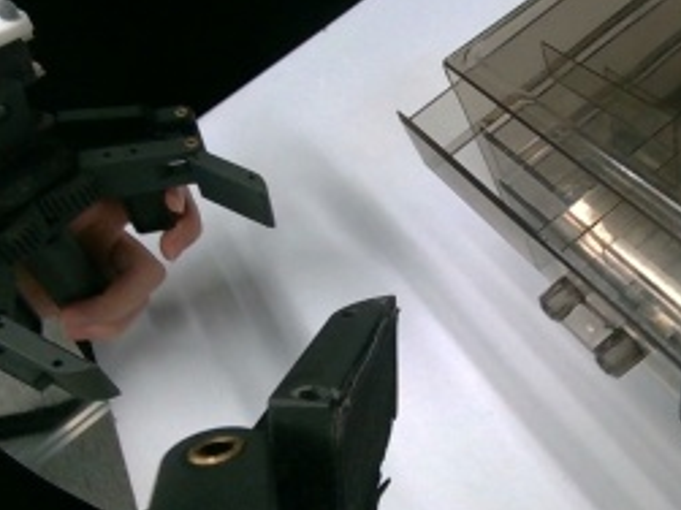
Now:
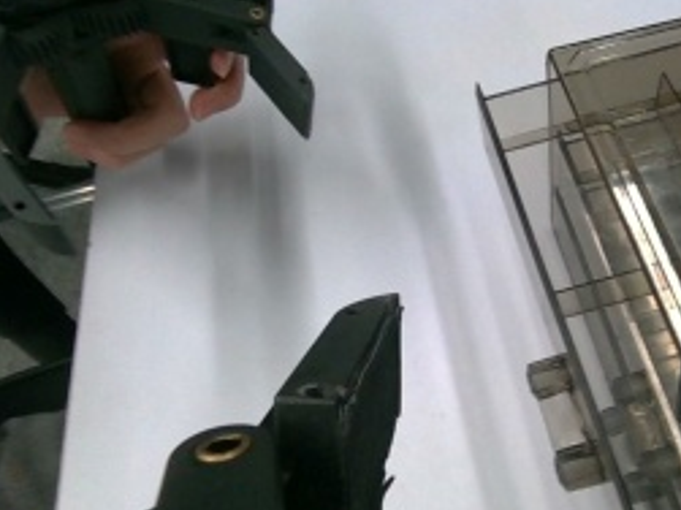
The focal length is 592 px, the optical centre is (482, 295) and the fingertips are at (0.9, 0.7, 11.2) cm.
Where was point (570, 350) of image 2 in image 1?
[570, 269]
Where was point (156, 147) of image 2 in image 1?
[142, 306]
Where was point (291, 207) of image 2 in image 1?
[281, 306]
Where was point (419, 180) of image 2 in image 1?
[382, 234]
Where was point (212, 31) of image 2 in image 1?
[159, 174]
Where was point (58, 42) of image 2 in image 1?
[35, 230]
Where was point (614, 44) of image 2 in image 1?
[492, 35]
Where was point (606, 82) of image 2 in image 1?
[502, 66]
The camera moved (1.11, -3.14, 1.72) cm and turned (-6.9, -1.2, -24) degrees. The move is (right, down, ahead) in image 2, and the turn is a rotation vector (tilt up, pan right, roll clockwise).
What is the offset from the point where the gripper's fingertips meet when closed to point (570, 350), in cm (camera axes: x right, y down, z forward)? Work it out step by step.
In image 1: (570, 269)
Lens distortion: small
With the camera's turn undone = (570, 269) rotated by (6.9, 1.2, 24) degrees = (601, 240)
Disparity in y = 240 - 350 = -110 px
Pixels from centre = 240 - 295 = -55 px
Depth = (focal length × move down - pixels from centre × move ahead) / disparity = (592 × (-3.14) - (-55) × 1.72) / (-110) = (-1858.88 - (-94.6)) / (-110) = -1764.28 / (-110) = 16.0 cm
Right of the camera = (x - centre x) × depth / focal length = (570 - 482) × 16.0 / 592 = 2.4 cm
Down from the camera = (y - centre y) × depth / focal length = (350 - 295) × 16.0 / 592 = 1.5 cm
Offset = (right, down, depth) - fingertips = (2.4, 1.5, 16.0) - (0.9, 0.7, 11.2) = (1.5, 0.8, 4.8) cm
If I closed now, would that point be between the fingertips? no
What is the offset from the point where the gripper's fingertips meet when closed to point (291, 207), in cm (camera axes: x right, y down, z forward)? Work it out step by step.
In image 1: (281, 306)
Lens distortion: small
With the camera's turn undone = (281, 306) rotated by (6.9, 1.2, 24) degrees = (320, 156)
Disparity in y = 156 - 207 = -51 px
Pixels from centre = 156 - 295 = -139 px
Depth = (focal length × move down - pixels from centre × move ahead) / disparity = (592 × (-3.14) - (-139) × 1.72) / (-51) = (-1858.88 - (-239.08)) / (-51) = -1619.8 / (-51) = 31.8 cm
Right of the camera = (x - centre x) × depth / focal length = (291 - 482) × 31.8 / 592 = -10.3 cm
Down from the camera = (y - centre y) × depth / focal length = (207 - 295) × 31.8 / 592 = -4.7 cm
Offset = (right, down, depth) - fingertips = (-10.3, -4.7, 31.8) - (0.9, 0.7, 11.2) = (-11.2, -5.4, 20.6) cm
If I closed now, would that point be between the fingertips? no
